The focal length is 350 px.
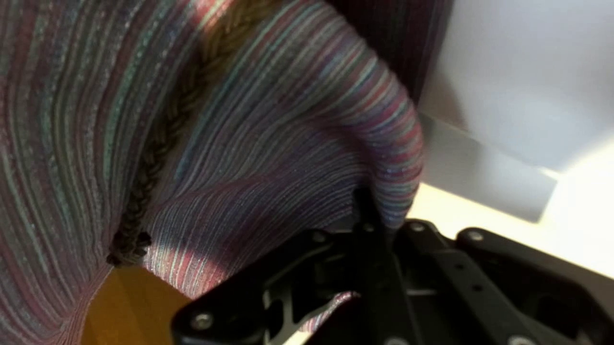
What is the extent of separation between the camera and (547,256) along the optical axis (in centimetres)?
10.9

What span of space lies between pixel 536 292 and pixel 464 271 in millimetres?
27

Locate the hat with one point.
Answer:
(287, 158)

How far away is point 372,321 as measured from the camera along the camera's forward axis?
75 millimetres

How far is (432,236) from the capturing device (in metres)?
0.12

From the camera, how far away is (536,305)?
0.10 m

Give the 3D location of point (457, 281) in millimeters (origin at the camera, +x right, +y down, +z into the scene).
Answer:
(38, 28, 91)

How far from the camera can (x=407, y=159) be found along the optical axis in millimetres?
120

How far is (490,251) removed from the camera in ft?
0.37

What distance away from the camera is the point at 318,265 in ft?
0.38

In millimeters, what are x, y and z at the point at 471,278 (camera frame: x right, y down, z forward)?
(43, 27, 93)

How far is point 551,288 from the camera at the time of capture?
0.10 metres
